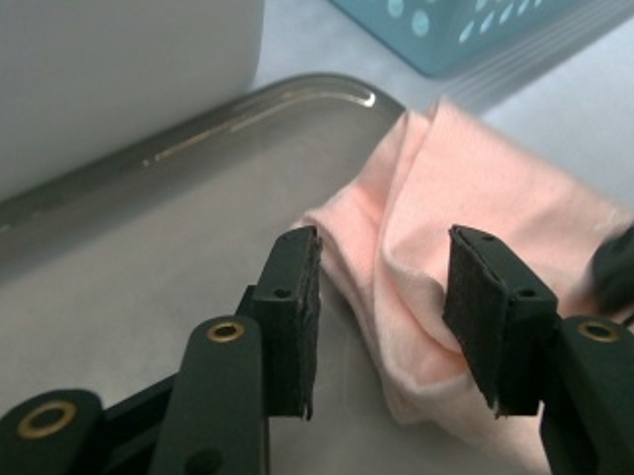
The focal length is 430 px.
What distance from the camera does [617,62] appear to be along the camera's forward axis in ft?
0.728

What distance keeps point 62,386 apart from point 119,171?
2.69 inches

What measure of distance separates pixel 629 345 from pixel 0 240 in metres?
0.153

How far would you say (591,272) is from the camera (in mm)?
84

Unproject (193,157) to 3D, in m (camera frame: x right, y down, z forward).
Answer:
(-0.043, -0.028, 0.152)

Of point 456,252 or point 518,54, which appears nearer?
point 456,252

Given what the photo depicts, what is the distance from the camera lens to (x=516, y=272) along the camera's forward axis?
0.240ft

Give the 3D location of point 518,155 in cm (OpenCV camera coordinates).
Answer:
(5.6, -2.3, 11.7)

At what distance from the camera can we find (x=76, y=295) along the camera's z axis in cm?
12.3

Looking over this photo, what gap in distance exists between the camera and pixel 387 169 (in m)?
0.118

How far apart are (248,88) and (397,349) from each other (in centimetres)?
11.9

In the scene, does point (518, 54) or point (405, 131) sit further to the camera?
point (518, 54)

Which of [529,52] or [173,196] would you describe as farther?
[529,52]

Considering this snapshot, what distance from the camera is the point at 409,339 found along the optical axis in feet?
0.320

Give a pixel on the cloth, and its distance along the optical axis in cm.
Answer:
[474,198], 11.2 cm

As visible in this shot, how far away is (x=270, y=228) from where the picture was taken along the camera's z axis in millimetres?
142

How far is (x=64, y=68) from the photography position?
0.110 meters

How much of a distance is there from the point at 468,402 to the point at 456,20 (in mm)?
146
